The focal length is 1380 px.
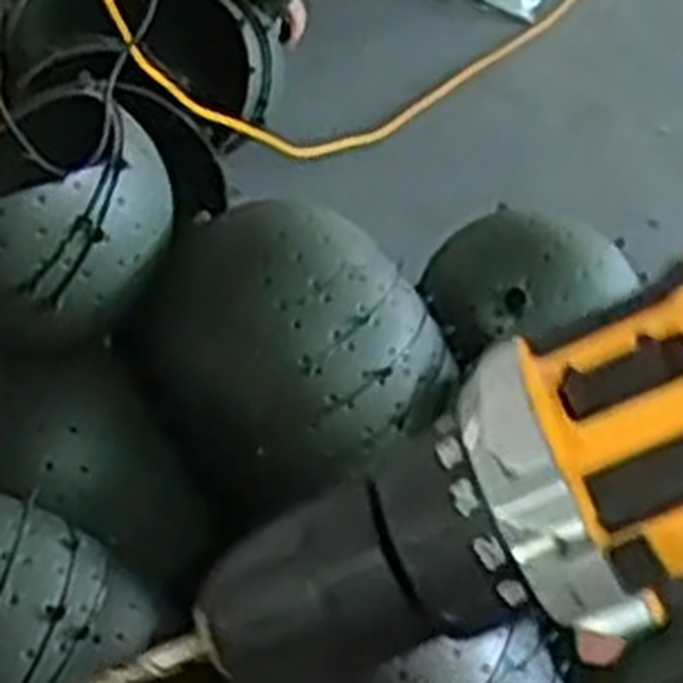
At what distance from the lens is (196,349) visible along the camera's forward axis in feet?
3.614

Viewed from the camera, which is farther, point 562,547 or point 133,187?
point 133,187

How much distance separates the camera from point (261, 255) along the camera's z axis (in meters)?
1.053

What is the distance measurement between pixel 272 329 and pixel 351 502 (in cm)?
74.0

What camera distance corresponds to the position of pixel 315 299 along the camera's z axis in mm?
1029

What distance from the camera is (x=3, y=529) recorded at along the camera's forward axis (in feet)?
2.998

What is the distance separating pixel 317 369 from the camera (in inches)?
40.14

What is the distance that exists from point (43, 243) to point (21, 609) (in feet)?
0.873

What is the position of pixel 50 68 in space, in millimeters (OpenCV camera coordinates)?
(-357, -335, 1662)

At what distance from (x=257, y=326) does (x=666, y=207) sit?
928 millimetres

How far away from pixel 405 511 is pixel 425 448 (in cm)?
1.4

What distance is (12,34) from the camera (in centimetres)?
186.0

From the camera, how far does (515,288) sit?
3.832ft

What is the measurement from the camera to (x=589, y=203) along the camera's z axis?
6.068 feet

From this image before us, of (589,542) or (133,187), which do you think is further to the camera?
(133,187)

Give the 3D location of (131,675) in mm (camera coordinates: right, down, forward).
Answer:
(-49, 77, 323)

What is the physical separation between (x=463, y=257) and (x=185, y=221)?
24.7cm

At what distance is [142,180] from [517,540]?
0.797 meters

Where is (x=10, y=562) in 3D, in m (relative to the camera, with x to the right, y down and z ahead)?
(-0.213, 0.141, 0.889)

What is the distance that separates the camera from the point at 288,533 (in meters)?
0.306
